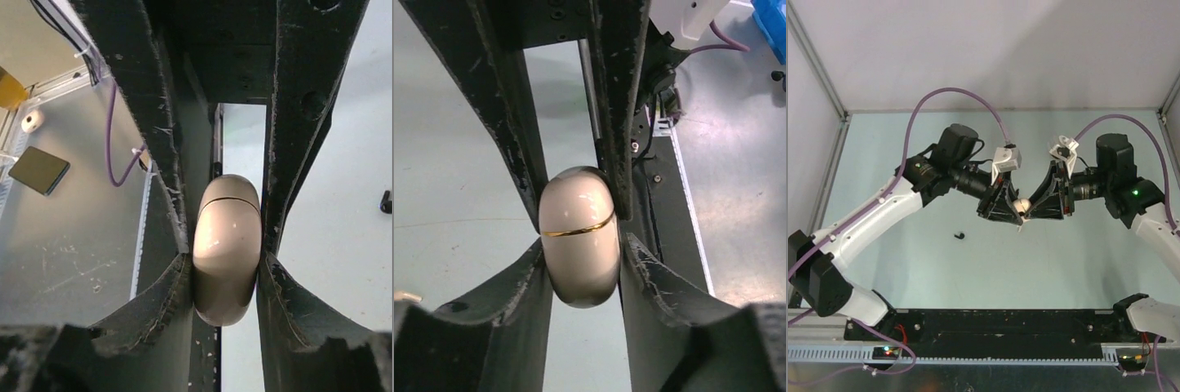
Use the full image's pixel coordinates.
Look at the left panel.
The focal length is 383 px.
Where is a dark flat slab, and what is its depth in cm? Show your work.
Pixel: (40, 169)
Opposite edges: (29, 186), (47, 153)
Size in pixels = √((47 − 29)² + (186 − 153)²) = 38 px
True size ≈ 7.4 cm
Depth = focal length × true size ÷ size in pixels = 383 × 7.4 ÷ 38 = 74.6 cm
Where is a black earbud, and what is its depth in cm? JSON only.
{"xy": [388, 202], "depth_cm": 42.3}
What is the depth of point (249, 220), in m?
0.124
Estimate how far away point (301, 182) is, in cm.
13.7
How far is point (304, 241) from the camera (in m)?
0.451
